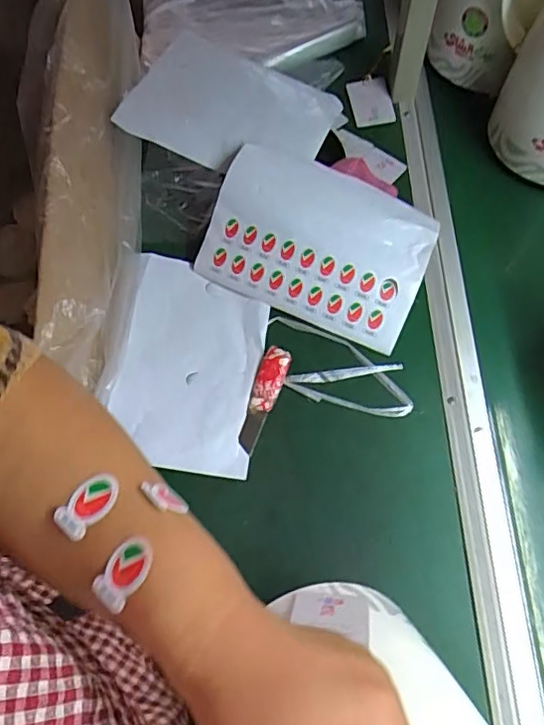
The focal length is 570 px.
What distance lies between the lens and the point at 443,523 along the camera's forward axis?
1.656 ft

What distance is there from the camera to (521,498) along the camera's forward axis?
518mm

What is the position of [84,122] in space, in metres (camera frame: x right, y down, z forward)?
(-0.201, -0.257, 0.607)

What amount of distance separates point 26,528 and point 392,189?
547 mm

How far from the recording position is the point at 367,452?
0.543 meters

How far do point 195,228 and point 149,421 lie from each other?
0.241 meters

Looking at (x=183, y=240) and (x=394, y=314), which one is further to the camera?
(x=183, y=240)

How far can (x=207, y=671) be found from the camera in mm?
220

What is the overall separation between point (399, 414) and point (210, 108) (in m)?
0.442

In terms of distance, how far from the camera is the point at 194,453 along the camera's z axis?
53.9 centimetres

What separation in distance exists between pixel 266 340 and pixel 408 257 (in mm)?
171

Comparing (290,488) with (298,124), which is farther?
(298,124)

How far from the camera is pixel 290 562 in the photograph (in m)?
0.501

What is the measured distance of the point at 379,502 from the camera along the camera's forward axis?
0.521m

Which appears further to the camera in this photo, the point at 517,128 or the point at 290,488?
the point at 517,128

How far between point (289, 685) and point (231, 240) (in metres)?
0.470

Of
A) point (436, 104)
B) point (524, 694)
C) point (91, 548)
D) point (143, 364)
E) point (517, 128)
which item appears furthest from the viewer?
point (436, 104)

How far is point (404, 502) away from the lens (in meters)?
0.518

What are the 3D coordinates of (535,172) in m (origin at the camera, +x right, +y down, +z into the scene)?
(0.305, -0.220, 0.654)

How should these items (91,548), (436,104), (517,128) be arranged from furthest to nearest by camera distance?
(436,104), (517,128), (91,548)

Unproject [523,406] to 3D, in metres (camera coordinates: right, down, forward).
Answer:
(0.247, 0.043, 0.556)

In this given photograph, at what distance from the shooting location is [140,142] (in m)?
0.654

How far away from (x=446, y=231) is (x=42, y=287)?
423 millimetres
